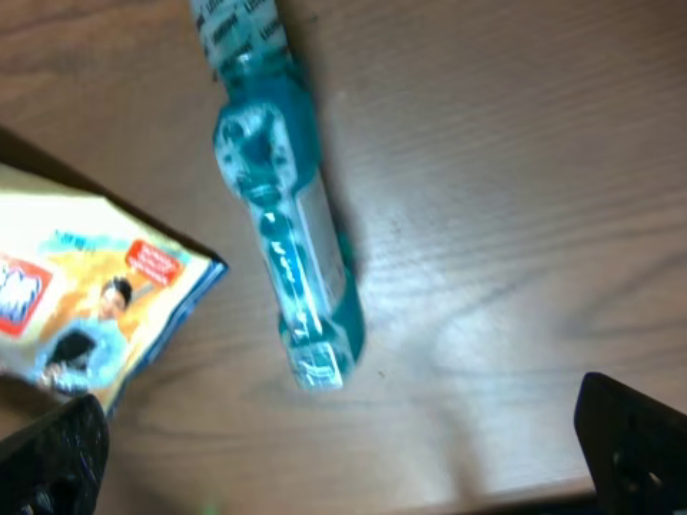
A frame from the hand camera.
Question: Left or right of the claw is the packet at x=27, y=278?
Answer: left

